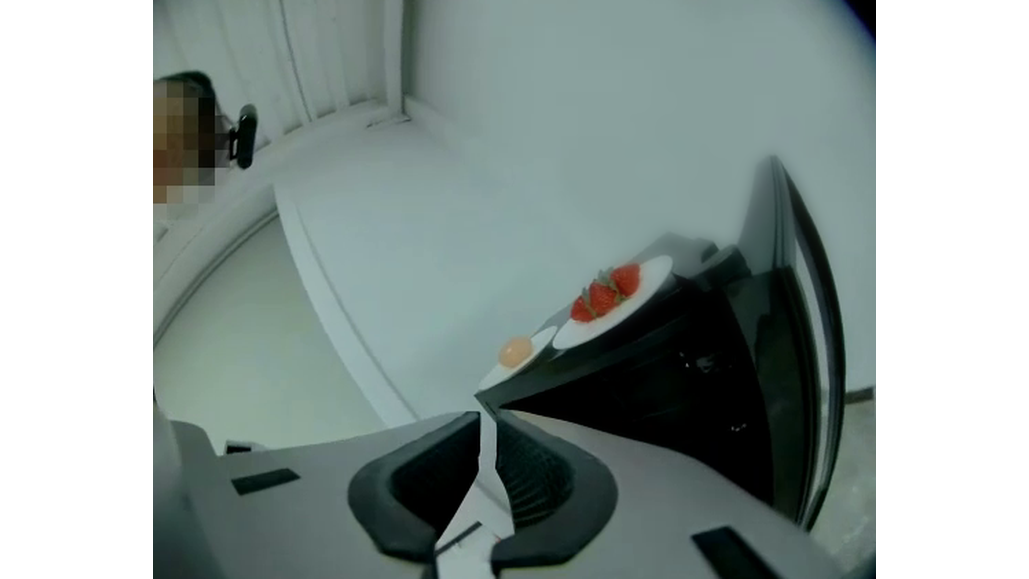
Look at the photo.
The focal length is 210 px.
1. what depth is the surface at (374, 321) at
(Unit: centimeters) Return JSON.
{"value_cm": 65.9}
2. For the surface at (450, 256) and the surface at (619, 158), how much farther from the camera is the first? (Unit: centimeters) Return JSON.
{"value_cm": 21.8}
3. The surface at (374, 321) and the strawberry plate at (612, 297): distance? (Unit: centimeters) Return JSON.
{"value_cm": 76.9}
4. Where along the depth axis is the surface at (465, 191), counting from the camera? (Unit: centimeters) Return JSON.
{"value_cm": 101.1}
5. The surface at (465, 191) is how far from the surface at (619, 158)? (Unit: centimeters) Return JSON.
{"value_cm": 71.6}
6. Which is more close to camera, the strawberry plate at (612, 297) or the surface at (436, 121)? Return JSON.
{"value": "strawberry plate at (612, 297)"}
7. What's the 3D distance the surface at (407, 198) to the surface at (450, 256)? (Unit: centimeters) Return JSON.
{"value_cm": 40.1}
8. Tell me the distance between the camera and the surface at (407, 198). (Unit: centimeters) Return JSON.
{"value_cm": 90.6}
